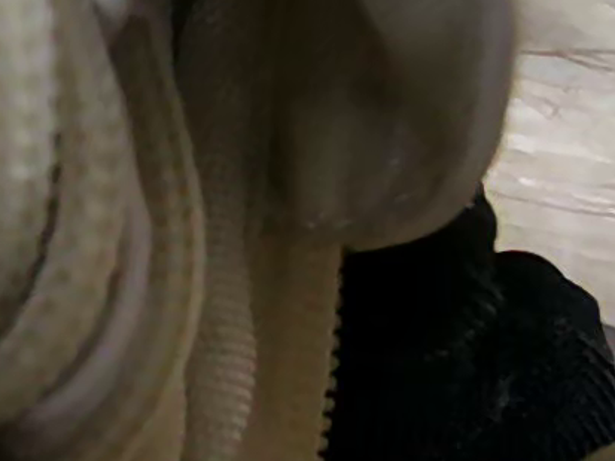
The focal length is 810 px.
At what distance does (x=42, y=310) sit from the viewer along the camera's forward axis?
2.38 inches

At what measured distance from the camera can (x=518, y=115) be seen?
22.5 centimetres

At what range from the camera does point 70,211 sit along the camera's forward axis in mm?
61

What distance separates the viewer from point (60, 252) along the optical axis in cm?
6.1

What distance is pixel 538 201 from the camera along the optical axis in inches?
12.10

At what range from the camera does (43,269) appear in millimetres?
60
